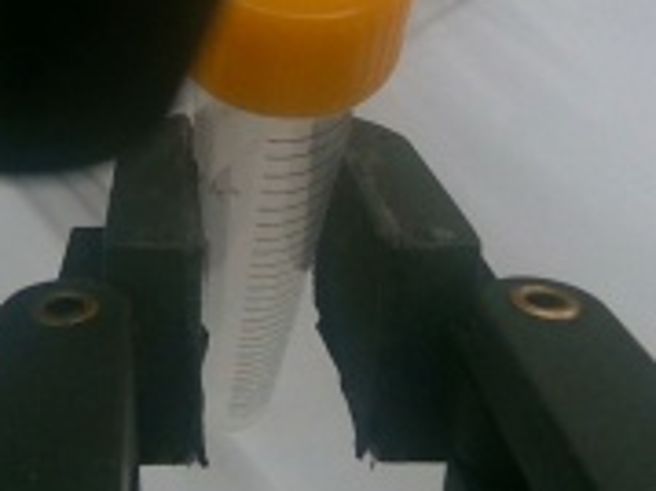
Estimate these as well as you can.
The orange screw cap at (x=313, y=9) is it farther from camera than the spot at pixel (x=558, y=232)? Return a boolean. false
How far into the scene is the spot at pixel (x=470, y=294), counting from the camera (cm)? 7.8cm
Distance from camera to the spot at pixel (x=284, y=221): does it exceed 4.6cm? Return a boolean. true
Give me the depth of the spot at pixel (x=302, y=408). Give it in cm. 18.2cm
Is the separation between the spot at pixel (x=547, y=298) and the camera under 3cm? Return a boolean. false
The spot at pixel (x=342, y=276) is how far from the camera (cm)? 8.9cm
